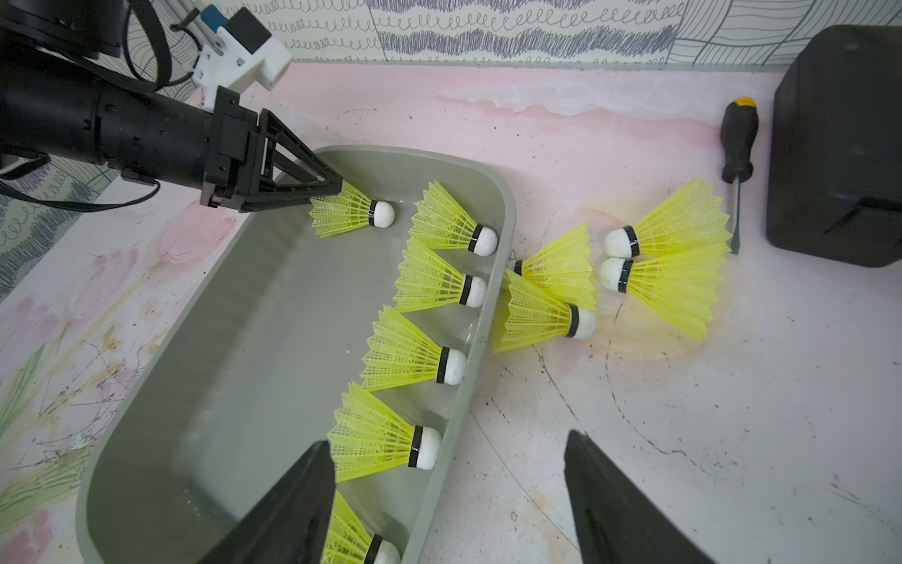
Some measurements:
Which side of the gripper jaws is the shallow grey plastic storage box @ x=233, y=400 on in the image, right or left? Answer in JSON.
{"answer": "left"}

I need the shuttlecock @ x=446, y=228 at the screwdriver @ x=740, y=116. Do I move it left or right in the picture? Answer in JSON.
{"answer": "right"}

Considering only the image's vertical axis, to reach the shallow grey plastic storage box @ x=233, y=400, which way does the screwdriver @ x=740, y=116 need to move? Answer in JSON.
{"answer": "down"}

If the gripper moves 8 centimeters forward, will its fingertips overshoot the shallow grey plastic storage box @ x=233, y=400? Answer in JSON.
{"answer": false}

